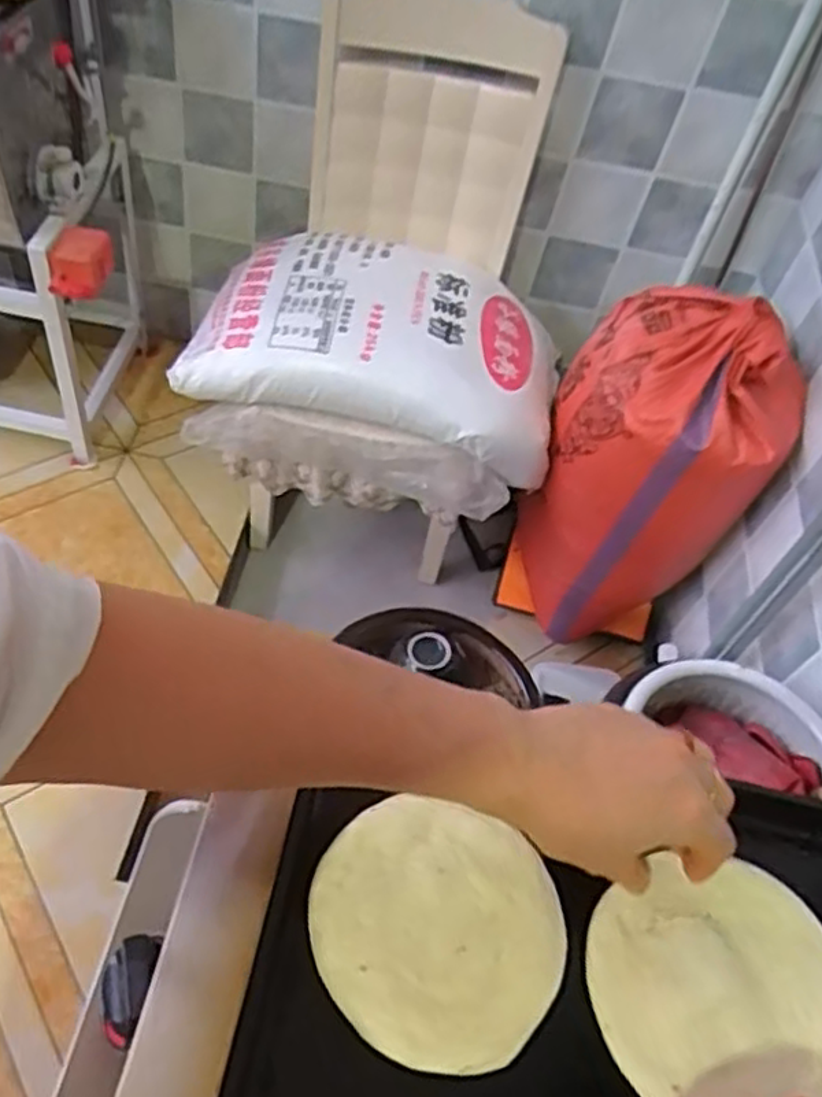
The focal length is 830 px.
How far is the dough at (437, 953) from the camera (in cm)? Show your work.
Edge pixels: (437, 800), (437, 1076)
True size ≈ 13.9 cm
Apparent size = 1076 − 800 = 276 px
Distance from the camera = focal length × true size / apparent size = 830 × 13.9 / 276 = 41.8 cm
